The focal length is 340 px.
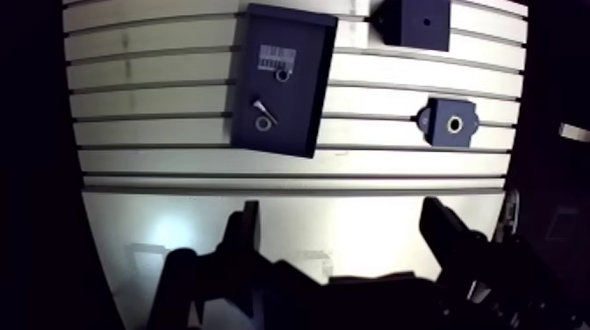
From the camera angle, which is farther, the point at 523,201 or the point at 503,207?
the point at 523,201

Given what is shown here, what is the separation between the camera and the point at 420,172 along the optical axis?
1.772 ft

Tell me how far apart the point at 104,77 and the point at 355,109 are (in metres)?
0.40

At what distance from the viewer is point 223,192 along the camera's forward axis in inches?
21.42

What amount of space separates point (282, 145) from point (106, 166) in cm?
30.9

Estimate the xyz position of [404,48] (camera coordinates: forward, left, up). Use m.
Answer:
(0.469, -0.187, 0.183)

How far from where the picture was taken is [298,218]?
555mm

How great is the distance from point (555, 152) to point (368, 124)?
72.13 inches

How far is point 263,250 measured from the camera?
22.87 inches

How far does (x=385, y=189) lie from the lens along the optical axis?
1.812 ft

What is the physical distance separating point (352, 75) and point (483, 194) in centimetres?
33.4

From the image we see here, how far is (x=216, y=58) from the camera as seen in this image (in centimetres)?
47.2

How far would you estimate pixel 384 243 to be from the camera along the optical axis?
22.87 inches

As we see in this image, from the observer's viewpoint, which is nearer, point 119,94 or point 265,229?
point 119,94

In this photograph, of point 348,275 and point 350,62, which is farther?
point 348,275

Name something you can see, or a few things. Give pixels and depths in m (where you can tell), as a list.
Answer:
- dark blue cube (413, 23): 0.388 m
- housing (451, 124): 0.492 m
- dark blue tray (303, 96): 0.488 m
- small metal ring (262, 124)
- smooth plate (176, 229): 0.563 m

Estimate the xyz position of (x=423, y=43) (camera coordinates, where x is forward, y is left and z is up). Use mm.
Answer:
(397, -187, 166)

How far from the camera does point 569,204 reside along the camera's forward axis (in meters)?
1.68
